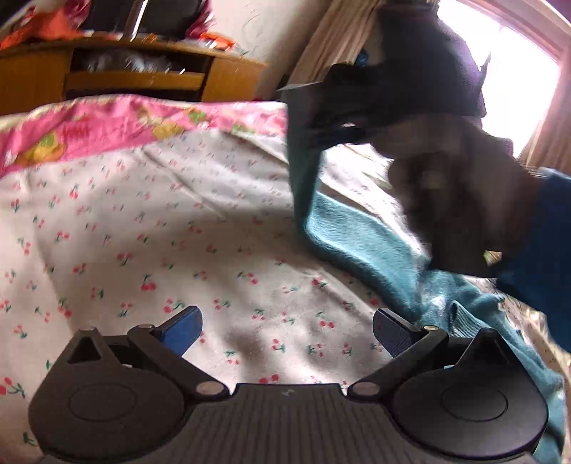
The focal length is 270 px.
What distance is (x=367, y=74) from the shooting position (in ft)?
0.477

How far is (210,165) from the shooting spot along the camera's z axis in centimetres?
34.8

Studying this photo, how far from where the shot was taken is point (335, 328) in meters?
0.205

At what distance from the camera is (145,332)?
8.5 centimetres

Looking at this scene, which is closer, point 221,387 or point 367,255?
point 221,387

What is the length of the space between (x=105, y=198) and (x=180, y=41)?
1.188 m

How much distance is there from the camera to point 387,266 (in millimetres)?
301

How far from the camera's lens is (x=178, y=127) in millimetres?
379

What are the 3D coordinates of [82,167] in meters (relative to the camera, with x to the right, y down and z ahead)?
(-0.237, -0.093, 0.229)

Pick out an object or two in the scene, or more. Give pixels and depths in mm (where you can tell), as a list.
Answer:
- cherry-print bedsheet (160, 232): 220 mm
- pink patterned blanket (106, 125): 282 mm
- teal knit garment (360, 250)

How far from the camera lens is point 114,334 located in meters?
0.138

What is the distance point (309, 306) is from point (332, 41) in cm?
229.2

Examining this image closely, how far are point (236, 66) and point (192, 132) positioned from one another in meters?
0.939

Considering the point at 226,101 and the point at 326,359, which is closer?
the point at 326,359

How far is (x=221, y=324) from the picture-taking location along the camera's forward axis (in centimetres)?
17.6

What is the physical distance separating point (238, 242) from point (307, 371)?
13.4 cm

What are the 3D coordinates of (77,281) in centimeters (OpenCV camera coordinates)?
(-15.7, 2.5, 15.2)

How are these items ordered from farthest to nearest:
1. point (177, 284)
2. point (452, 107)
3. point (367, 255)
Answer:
point (367, 255)
point (177, 284)
point (452, 107)
